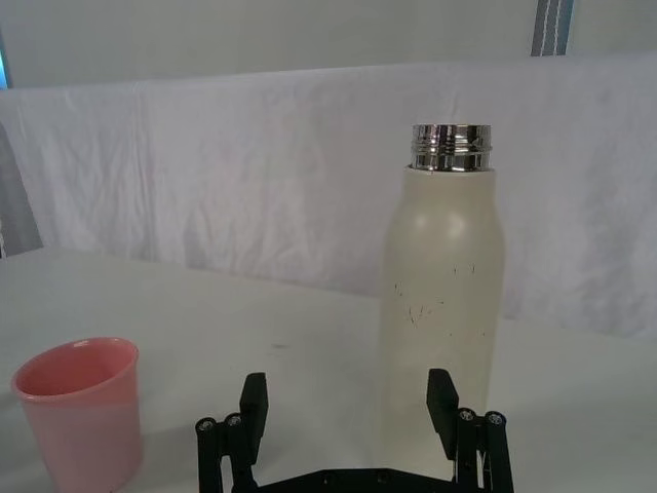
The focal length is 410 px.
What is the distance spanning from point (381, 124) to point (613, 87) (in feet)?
0.881

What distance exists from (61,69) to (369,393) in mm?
1155

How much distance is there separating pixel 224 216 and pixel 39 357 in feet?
1.492

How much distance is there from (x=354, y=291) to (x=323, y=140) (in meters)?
0.233

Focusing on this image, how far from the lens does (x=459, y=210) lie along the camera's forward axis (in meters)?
0.197

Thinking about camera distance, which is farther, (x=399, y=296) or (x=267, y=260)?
(x=267, y=260)

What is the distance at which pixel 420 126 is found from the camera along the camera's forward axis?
204mm

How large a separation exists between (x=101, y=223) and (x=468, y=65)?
0.727m

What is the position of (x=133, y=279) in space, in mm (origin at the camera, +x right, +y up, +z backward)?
(-311, -42, -632)

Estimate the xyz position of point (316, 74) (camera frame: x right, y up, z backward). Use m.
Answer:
(-0.022, 0.255, -0.576)

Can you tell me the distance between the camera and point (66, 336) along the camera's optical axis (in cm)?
46.3

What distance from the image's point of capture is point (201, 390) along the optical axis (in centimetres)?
36.4

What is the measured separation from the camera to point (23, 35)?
3.423ft

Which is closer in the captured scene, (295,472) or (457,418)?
(457,418)

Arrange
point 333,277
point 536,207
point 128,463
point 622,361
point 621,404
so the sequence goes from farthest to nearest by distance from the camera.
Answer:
point 333,277 > point 536,207 > point 622,361 > point 621,404 > point 128,463

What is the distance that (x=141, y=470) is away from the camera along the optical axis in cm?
27.6

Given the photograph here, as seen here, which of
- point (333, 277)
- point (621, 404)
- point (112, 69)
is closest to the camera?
point (621, 404)

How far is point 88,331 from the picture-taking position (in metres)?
0.476

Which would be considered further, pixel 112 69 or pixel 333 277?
pixel 112 69

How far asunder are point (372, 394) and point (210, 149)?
0.491 metres

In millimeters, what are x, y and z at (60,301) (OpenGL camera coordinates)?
(-380, -68, -560)

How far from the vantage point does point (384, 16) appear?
727 millimetres

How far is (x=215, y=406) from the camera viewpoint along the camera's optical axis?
0.343m
